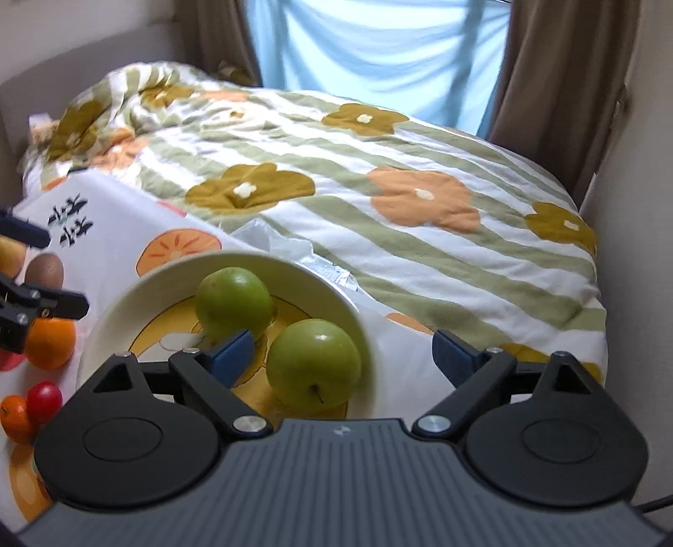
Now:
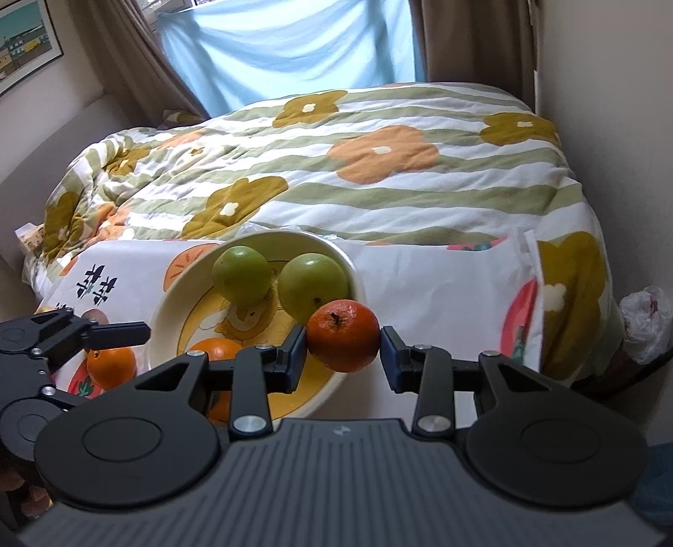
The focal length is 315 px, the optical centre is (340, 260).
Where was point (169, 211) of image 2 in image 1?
[184, 164]
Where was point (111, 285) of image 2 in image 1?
[84, 229]
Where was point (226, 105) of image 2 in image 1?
[283, 81]
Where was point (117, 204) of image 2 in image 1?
[136, 133]
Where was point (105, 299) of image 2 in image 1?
[72, 244]
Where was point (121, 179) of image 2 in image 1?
[151, 110]
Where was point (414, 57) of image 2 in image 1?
[485, 111]
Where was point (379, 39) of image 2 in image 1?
[458, 80]
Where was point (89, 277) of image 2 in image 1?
[68, 207]
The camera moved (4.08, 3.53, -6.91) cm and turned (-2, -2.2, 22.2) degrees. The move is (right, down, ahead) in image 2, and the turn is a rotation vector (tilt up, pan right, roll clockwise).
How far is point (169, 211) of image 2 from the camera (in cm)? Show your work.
Match in image 1: (184, 164)
Lens distortion: too large to triangulate
Depth ≈ 87.6 cm
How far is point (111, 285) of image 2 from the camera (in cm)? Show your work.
Match in image 1: (84, 229)
Lens distortion: too large to triangulate
Depth ≈ 37.1 cm
